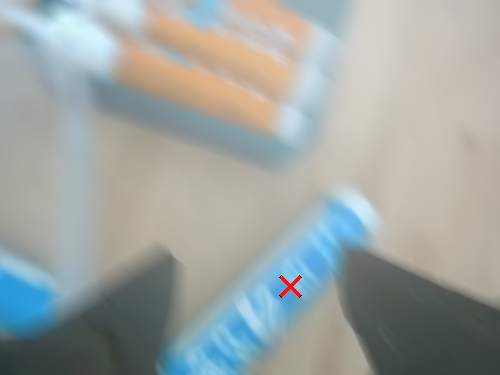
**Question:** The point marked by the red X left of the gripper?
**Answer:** No.

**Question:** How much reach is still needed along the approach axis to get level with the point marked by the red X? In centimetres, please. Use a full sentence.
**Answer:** Projected onto the approach axis, the distance from the fingertips to the point marked by the red X comes to 13.0 centimetres.

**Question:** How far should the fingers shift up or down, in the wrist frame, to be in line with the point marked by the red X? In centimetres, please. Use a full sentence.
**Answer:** To line the gripper up with the point marked by the red X in its own frame, it must move 10.3 centimetres down.

